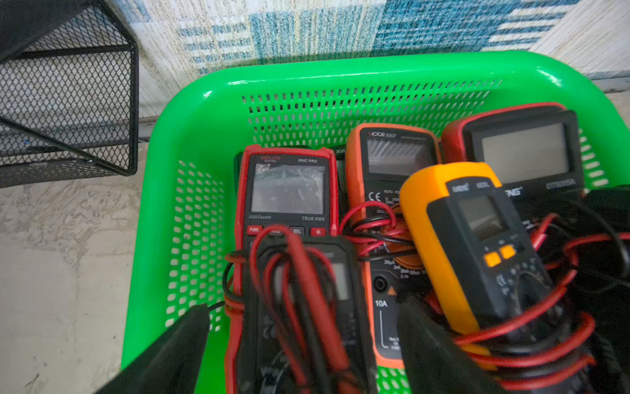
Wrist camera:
In this image, how far are the gripper's fingertips from the orange meter at (391, 160)? Roughly is fine. Tell me briefly. 13 cm.
Would moving the gripper 4 cm in its pointing direction leave it still before the yellow meter at (470, 246)? True or false? false
Looking through the wrist camera, do I go up or down to face the yellow meter at (470, 246) head-on? Tell me briefly. Up, in its own frame.
Relative to my gripper, is the red meter at (287, 184) on the left or the right? Tell me briefly. Left, I think.
In the gripper's camera frame: up or down to point at the red meter at (287, 184)? Tell me briefly. Head up to aim at the red meter at (287, 184).
How far left or right of the fingertips is the yellow meter at (470, 246)? Roughly is fine. Tell me briefly. I'd say 8 cm to the right.
